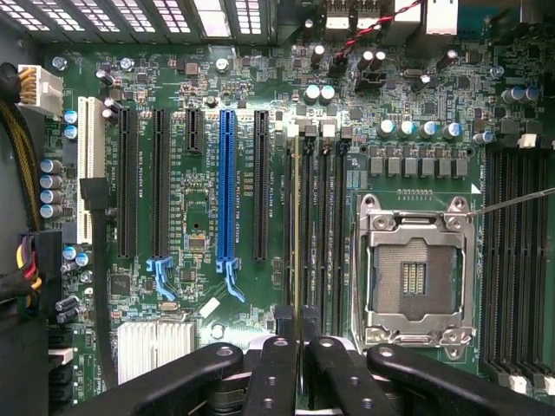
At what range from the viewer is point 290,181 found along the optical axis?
0.210 meters

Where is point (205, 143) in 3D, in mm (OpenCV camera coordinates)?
(-44, -43, 211)

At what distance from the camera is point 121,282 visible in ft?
0.694

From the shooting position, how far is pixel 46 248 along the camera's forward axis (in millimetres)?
196

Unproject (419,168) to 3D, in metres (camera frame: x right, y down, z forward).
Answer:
(0.087, -0.027, 0.208)

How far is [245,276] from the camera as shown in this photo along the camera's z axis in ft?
0.695

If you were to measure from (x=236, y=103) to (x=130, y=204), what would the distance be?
90 millimetres

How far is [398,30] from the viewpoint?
0.631ft

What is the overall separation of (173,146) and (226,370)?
0.498 feet

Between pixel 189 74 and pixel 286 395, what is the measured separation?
190mm

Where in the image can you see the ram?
(297, 228)

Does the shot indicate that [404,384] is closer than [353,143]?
Yes

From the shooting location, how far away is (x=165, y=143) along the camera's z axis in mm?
208

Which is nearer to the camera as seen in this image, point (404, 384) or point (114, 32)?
point (404, 384)

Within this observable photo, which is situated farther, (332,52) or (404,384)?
(332,52)

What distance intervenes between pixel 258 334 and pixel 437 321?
110 millimetres

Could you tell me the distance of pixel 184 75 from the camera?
0.690ft

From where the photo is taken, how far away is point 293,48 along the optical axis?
21.0cm

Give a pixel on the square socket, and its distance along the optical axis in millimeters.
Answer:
[419,269], 210 millimeters
